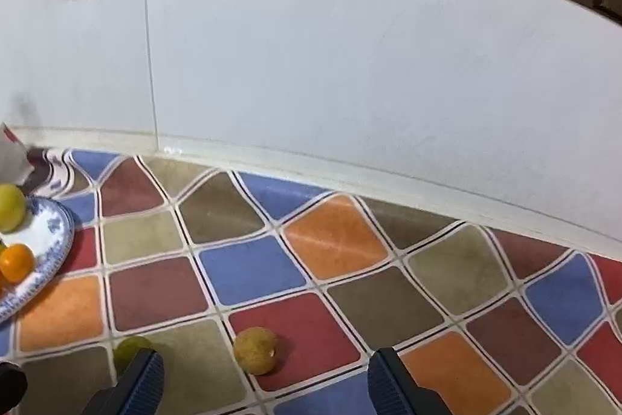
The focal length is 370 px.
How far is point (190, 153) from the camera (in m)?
0.359
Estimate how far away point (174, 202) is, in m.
0.356
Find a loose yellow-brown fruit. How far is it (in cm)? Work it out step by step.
Position in the image: (255, 348)
Edge pixels: (251, 327), (267, 375)
Size in pixels = sqrt((267 - 251)^2 + (375 - 327)^2) = 51 px
Actual size ≈ 3.0 cm
Distance = focal length * actual size / size in pixels = 370 * 3.0 / 51 = 21.8 cm
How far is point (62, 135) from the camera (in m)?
0.409
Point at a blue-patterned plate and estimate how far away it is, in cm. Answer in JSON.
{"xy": [53, 253], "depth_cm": 28.5}
